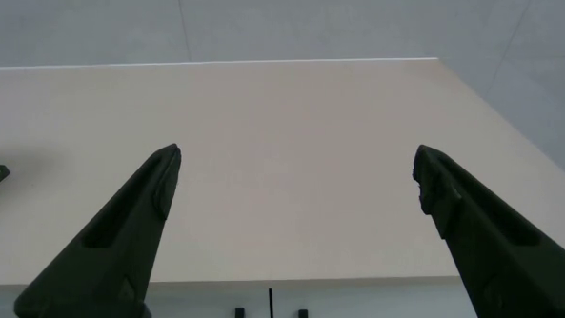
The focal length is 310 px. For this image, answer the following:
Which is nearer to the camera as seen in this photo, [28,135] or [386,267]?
[386,267]

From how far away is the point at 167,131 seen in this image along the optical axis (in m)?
0.484

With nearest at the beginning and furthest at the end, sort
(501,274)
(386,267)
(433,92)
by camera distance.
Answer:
(501,274)
(386,267)
(433,92)

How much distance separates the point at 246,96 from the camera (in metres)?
0.570

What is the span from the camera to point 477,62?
0.820 metres

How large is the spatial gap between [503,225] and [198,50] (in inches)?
30.31

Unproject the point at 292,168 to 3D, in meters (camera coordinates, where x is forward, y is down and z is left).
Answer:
(0.423, 0.012, -0.014)

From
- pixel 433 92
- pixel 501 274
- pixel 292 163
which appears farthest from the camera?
pixel 433 92

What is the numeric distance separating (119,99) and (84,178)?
0.212 metres

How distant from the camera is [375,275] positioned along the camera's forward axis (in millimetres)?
319

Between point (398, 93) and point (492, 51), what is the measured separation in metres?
0.424

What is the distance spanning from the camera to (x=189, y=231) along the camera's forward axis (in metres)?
0.348

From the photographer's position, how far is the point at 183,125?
498 millimetres

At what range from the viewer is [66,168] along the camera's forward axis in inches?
16.55

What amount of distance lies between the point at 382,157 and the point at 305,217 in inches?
6.04

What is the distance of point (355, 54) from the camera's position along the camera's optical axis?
30.87 inches

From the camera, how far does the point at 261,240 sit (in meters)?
0.342

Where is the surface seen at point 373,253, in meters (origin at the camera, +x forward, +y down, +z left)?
(0.335, 0.102, -0.097)

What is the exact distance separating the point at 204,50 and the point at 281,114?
13.87 inches

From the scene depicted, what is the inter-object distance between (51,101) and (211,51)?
35.0cm

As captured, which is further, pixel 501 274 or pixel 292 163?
pixel 292 163

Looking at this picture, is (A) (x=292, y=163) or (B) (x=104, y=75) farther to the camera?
(B) (x=104, y=75)

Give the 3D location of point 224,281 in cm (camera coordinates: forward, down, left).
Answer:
(31.2, 12.4, 5.9)
